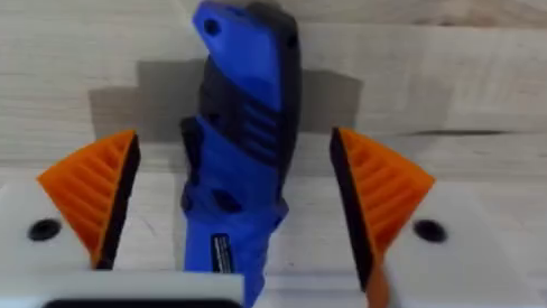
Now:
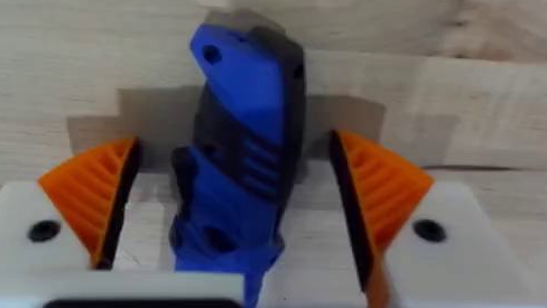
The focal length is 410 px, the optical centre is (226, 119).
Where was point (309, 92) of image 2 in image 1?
[305, 62]
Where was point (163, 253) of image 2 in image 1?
[175, 219]
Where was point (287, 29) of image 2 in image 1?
[283, 4]
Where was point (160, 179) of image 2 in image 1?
[169, 151]
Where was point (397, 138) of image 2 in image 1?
[391, 105]
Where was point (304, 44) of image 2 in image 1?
[298, 17]
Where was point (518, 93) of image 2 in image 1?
[504, 58]
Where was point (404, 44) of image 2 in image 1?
[392, 14]
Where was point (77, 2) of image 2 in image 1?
out of view
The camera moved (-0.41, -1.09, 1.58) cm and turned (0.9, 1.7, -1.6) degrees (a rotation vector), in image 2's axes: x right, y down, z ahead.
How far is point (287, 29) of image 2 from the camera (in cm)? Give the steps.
Same point in image 1: (283, 4)
Lens distortion: small
With the camera's turn undone = (283, 4) rotated by (-0.9, -1.7, 1.6) degrees = (274, 13)
Parallax in y = 13 - 29 = -16 px
Pixels from centre = 13 - 119 = -106 px
Depth = (focal length * move down - pixels from centre * move ahead) / parallax = (410 * (-1.09) - (-106) * 1.58) / (-16) = (-446.9 - (-167.48)) / (-16) = -279.42 / (-16) = 17.5 cm
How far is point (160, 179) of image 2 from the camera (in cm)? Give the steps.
Same point in image 1: (169, 151)
Lens distortion: small
With the camera's turn undone = (169, 151) rotated by (-0.9, -1.7, 1.6) degrees = (155, 156)
Parallax in y = 156 - 179 = -23 px
Pixels from centre = 156 - 119 = 37 px
Depth = (focal length * move down - pixels from centre * move ahead) / parallax = (410 * (-1.09) - 37 * 1.58) / (-23) = (-446.9 - 58.46) / (-23) = -505.36 / (-23) = 22.0 cm
